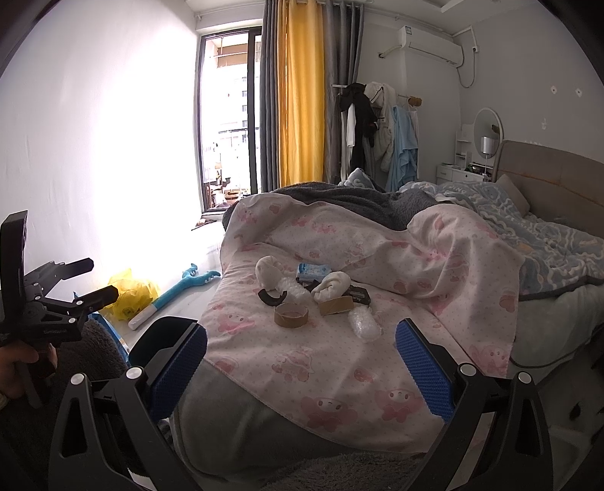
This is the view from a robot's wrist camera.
The point at (374, 258) is at a depth of 1.6 ft.
In the real scene, the point at (347, 93) and the point at (319, 399) are separated by 7.2 ft, point to point.
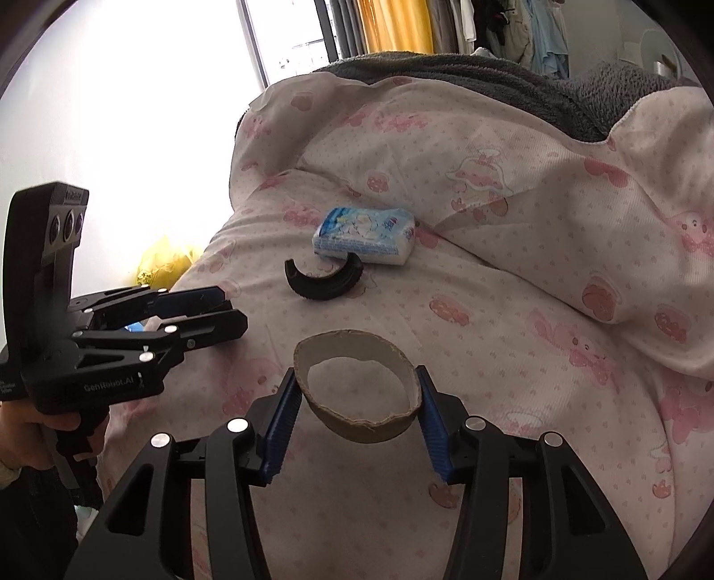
The point at (325, 380) is at a depth of 0.5 ft.
In the real scene, the point at (342, 211) and the point at (299, 203) are separated by 0.3 ft, point to point.
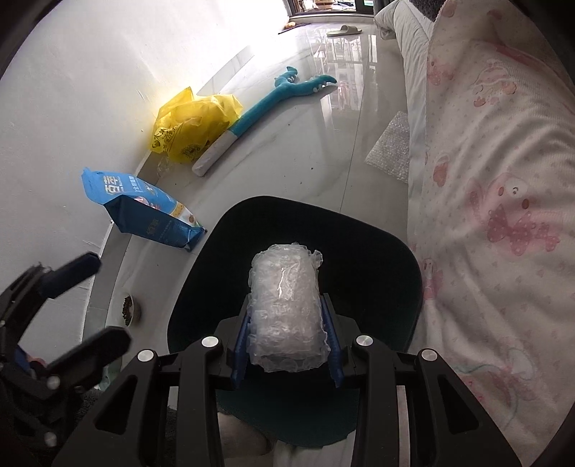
The point at (137, 371) is at a depth of 0.2 ft.
In the real scene, the point at (386, 139) and the point at (137, 371) are separated by 2.3 ft, point to point.
